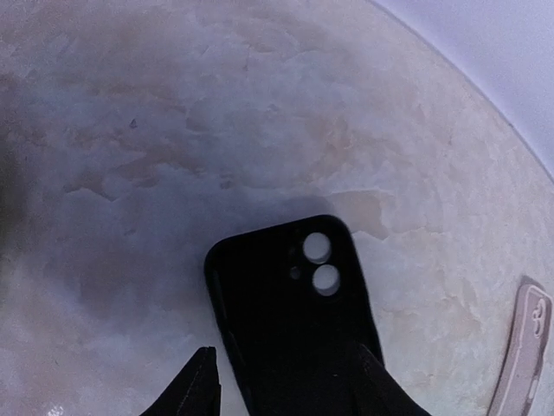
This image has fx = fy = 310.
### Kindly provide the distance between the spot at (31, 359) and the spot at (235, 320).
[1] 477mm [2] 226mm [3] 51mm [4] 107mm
4

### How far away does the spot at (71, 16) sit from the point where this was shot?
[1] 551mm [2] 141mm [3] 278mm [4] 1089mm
2

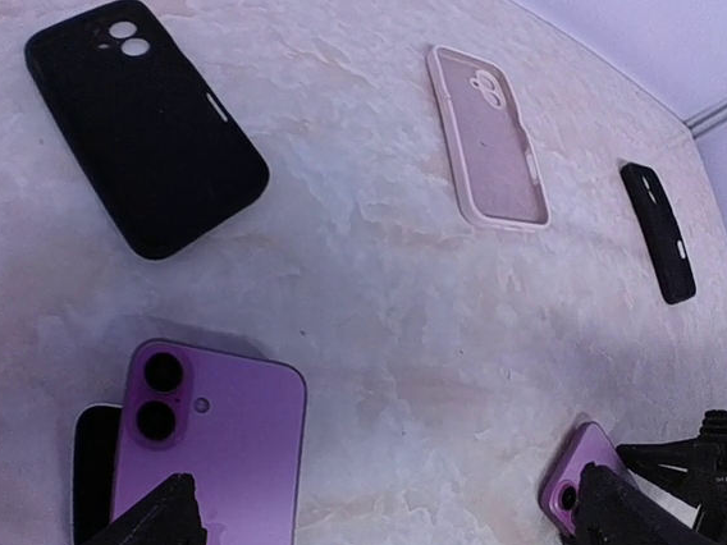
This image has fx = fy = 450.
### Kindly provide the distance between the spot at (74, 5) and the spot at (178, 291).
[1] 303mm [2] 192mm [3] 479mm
2

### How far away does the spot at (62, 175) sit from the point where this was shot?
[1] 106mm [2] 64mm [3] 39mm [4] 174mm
4

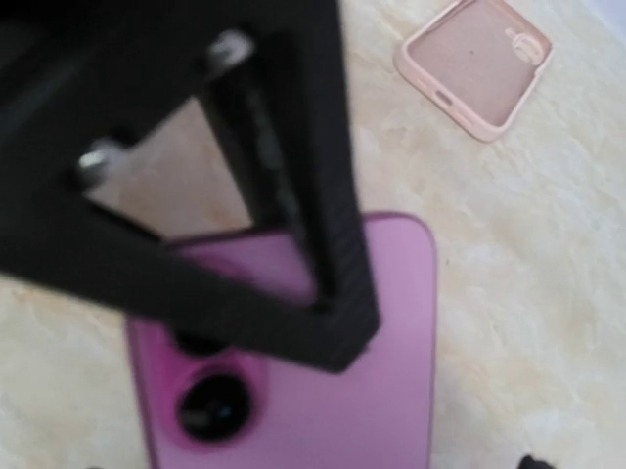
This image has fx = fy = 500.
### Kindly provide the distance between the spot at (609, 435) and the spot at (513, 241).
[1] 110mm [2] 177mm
1

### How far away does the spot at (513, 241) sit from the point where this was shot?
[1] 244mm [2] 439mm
1

